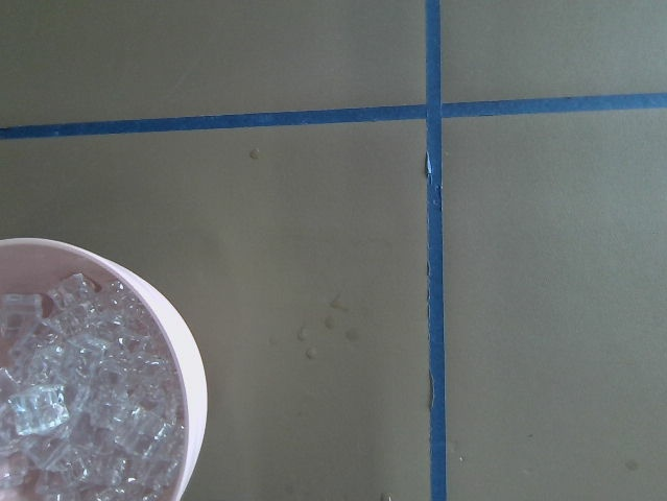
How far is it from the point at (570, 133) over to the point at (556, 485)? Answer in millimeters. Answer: About 237 mm apart.
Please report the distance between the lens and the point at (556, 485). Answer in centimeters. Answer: The camera is 31.9 cm from the point at (556, 485).
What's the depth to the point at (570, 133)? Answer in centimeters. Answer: 32.7 cm from the camera.
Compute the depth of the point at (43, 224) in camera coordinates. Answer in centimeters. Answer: Its depth is about 37.6 cm.
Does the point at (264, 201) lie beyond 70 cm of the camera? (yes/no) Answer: No
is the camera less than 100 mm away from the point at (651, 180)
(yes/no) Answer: No
